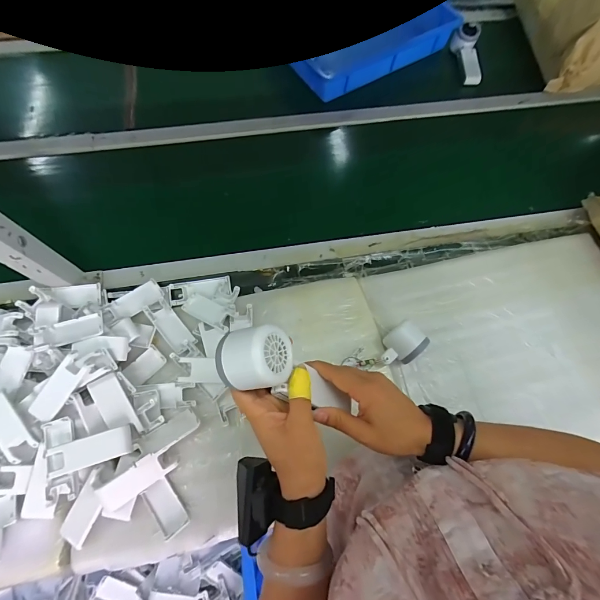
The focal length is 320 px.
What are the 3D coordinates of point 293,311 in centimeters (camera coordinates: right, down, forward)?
(-1.2, 2.1, 56.4)

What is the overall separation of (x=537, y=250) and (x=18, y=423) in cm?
90.0

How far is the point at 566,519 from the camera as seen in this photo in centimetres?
21.7

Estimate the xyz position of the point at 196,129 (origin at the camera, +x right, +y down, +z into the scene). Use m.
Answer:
(-0.254, -0.419, 0.787)

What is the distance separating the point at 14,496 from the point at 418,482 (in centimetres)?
52.7

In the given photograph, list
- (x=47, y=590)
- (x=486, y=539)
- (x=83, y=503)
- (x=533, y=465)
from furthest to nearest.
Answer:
(x=47, y=590)
(x=83, y=503)
(x=533, y=465)
(x=486, y=539)

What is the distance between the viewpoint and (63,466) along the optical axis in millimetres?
428

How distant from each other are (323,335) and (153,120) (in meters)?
0.719

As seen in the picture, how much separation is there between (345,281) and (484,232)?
313 millimetres

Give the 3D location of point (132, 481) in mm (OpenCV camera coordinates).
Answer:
(-231, 251, 442)

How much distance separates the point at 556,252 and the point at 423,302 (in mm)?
277

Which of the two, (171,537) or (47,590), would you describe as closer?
(171,537)

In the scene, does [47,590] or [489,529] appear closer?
[489,529]

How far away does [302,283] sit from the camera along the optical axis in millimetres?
592

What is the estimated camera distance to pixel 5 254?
17.48 inches

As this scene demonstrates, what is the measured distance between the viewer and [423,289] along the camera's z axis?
1.952 feet

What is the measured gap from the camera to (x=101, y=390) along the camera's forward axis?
46.8 centimetres

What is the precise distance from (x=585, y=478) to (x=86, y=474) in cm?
56.0

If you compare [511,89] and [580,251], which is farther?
[511,89]

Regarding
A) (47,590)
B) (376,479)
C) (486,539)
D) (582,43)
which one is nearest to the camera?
(486,539)

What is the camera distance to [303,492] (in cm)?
28.9

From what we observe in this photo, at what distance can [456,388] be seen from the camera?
21.40 inches

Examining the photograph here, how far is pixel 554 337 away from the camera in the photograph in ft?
1.836
